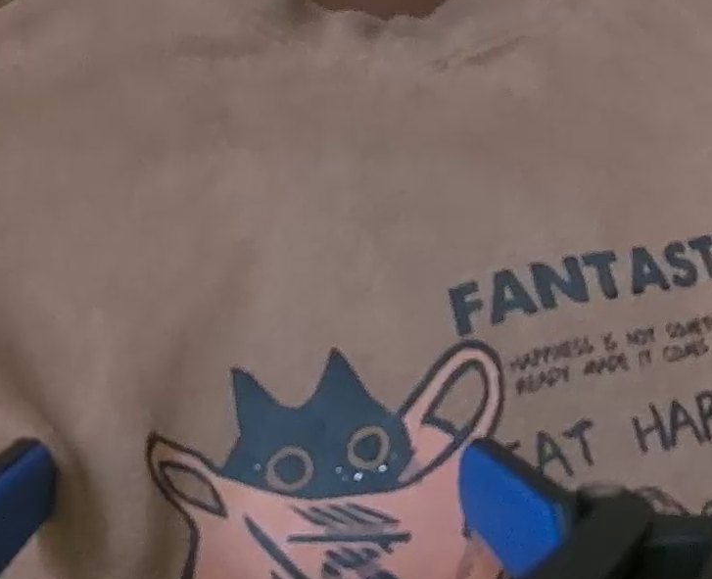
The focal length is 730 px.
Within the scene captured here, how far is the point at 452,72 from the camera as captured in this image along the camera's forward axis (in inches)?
9.09

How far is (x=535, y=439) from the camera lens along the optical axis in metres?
0.181

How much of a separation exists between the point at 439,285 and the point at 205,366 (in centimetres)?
6.6

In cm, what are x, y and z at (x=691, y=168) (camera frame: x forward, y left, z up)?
(22.6, -11.4, 4.0)

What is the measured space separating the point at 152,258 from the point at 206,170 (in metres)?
0.031

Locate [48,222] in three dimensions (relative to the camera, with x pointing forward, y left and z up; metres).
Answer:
(0.195, 0.087, 0.019)

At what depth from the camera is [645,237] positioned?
211 mm

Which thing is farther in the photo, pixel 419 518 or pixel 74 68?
pixel 74 68

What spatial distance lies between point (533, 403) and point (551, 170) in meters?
0.074

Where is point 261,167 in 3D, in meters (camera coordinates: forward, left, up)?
(0.207, 0.027, 0.035)

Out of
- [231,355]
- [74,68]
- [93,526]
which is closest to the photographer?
[93,526]

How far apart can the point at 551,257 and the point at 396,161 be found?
53 mm

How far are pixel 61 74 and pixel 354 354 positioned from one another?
0.421 feet

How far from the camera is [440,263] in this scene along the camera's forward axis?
20.0 cm

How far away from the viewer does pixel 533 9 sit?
0.249 meters

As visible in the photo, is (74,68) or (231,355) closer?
(231,355)

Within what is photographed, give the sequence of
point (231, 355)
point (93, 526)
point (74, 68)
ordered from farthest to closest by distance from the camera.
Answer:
1. point (74, 68)
2. point (231, 355)
3. point (93, 526)

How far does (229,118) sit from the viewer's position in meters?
0.213

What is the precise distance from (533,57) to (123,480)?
0.187 m

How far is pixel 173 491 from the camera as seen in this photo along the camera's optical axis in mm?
165

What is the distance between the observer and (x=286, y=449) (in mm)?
173

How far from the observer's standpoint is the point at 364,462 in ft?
0.569

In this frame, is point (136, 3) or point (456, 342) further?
point (136, 3)
